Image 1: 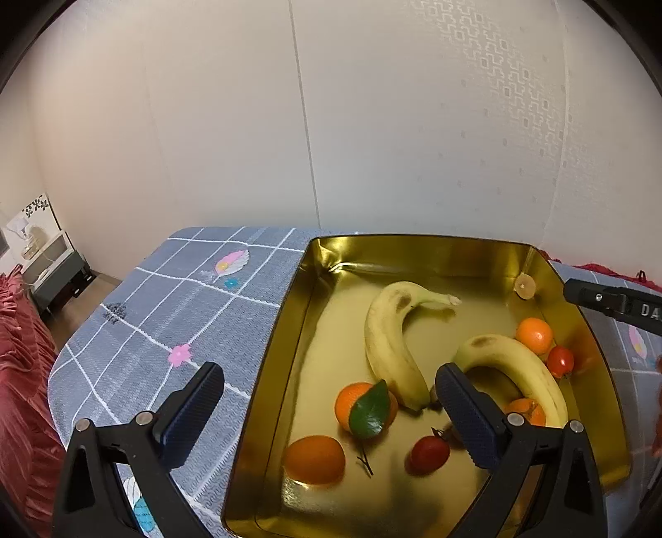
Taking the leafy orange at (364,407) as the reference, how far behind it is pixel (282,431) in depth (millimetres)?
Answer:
31
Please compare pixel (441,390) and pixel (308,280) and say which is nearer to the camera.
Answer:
pixel (441,390)
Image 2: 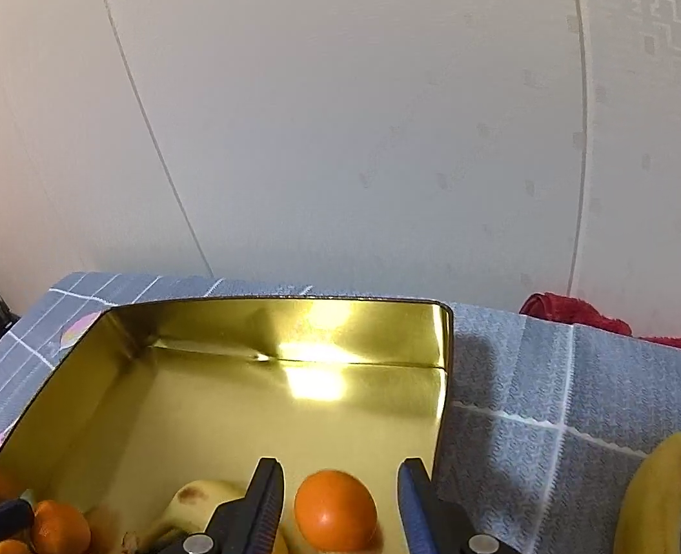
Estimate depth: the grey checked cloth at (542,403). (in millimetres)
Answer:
190
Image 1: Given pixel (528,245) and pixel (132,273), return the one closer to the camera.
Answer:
pixel (528,245)
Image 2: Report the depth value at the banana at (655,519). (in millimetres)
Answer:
99
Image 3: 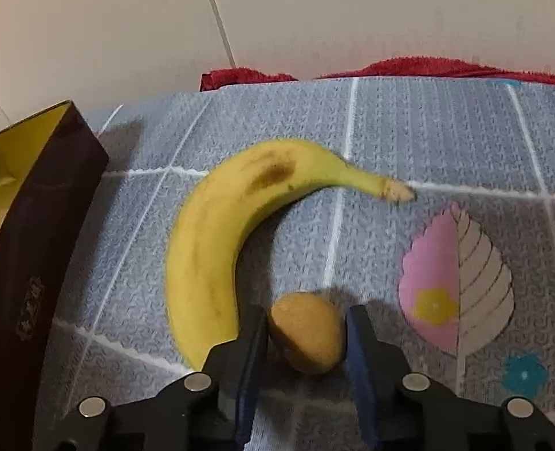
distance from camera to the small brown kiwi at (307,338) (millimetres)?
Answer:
108
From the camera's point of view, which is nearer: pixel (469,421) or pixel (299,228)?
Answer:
pixel (469,421)
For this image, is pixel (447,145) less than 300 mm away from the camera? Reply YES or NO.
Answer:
YES
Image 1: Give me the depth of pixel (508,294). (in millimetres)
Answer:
243
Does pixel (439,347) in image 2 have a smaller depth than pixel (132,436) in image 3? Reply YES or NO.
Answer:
NO
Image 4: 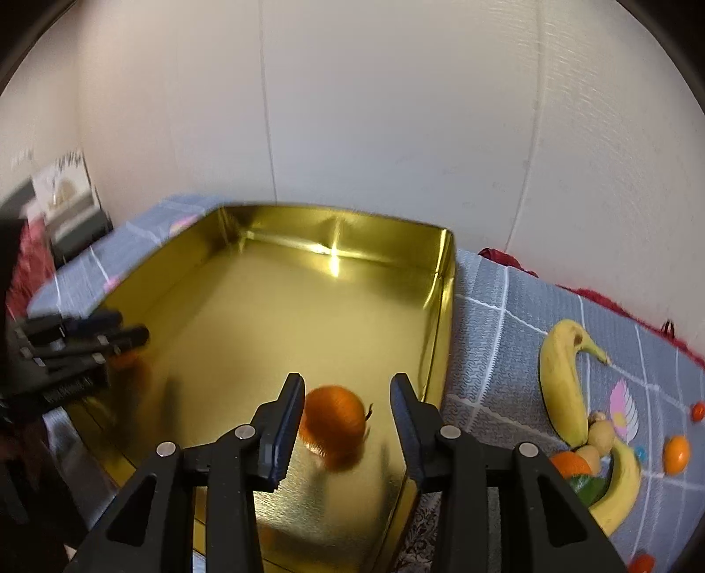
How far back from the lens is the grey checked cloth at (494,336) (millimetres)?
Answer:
200
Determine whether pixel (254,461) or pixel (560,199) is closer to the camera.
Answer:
pixel (254,461)
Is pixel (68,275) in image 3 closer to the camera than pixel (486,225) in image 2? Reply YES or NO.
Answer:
YES
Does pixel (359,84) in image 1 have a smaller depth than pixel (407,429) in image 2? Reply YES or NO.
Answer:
NO
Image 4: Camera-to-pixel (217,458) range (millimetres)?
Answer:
63
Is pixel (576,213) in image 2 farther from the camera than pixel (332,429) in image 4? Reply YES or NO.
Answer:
YES
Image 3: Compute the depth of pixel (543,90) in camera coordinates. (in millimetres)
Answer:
168
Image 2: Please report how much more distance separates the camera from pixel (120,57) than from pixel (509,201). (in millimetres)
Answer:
68
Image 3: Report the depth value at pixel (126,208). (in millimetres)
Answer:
195
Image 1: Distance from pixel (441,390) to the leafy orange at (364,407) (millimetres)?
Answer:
53
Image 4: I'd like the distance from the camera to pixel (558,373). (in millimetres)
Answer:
142
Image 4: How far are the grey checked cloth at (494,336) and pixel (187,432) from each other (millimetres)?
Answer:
244
